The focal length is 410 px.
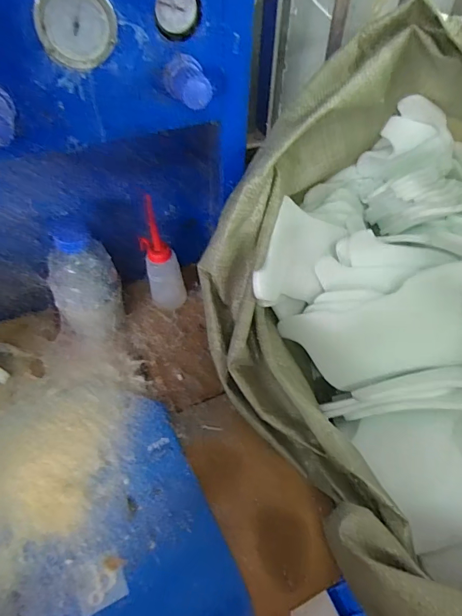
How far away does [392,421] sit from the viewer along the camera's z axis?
0.508 metres

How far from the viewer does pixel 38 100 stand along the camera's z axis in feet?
1.125

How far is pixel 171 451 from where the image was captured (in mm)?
497

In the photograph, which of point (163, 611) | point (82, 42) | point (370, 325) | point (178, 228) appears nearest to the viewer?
point (82, 42)

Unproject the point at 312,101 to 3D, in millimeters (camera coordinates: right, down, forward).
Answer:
(90, -228, 452)

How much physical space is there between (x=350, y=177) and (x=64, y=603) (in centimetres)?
66.9

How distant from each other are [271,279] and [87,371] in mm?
284

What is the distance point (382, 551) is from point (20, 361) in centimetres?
49.4

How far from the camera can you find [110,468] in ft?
1.570

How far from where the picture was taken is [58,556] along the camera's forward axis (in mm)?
428

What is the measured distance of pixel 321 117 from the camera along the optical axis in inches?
17.08

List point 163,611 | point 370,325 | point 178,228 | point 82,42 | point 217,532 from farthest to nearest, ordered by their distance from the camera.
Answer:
point 178,228
point 370,325
point 217,532
point 163,611
point 82,42

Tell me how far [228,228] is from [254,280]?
6.7 cm

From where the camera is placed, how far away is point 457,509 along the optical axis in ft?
1.409

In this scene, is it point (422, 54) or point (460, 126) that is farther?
point (460, 126)

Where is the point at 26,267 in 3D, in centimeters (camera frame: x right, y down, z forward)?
(-28.6, -5.6, 57.3)

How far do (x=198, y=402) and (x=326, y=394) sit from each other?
0.214 m

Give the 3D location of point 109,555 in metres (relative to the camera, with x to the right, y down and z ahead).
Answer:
(-0.127, 0.259, 0.428)

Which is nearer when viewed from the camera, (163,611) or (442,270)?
(163,611)

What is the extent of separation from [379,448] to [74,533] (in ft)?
1.194

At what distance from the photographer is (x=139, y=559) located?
1.393 ft

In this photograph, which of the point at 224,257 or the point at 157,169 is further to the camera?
the point at 157,169

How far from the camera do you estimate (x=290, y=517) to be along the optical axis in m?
0.444
